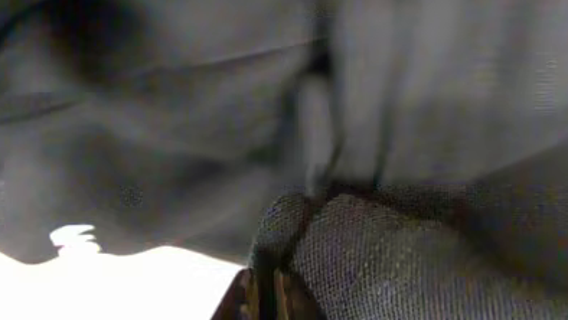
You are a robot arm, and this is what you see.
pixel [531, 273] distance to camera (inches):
4.9
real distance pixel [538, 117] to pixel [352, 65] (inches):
2.1
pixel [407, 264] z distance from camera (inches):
4.7
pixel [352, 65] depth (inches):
4.7
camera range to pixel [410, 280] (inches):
4.6
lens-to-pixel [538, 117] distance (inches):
5.0
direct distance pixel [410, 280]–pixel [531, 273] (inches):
1.4
